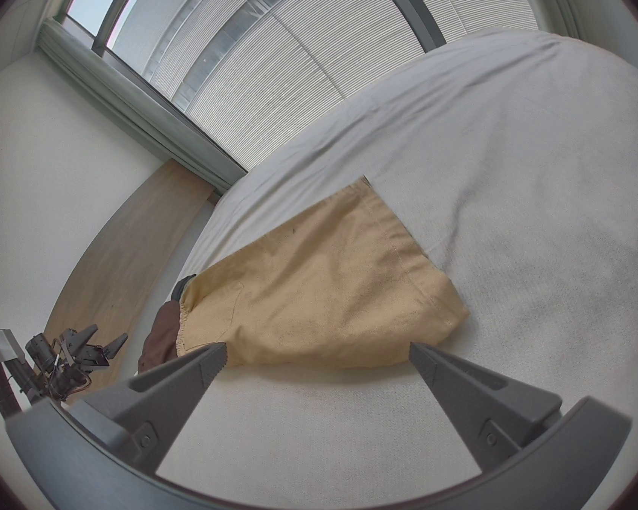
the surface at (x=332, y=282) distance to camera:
20.1 centimetres
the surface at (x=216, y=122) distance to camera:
100.1 centimetres
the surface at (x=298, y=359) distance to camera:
16.0 centimetres
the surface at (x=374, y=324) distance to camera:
13.5 centimetres
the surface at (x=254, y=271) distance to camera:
32.5 centimetres
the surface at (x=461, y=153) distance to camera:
19.1 centimetres
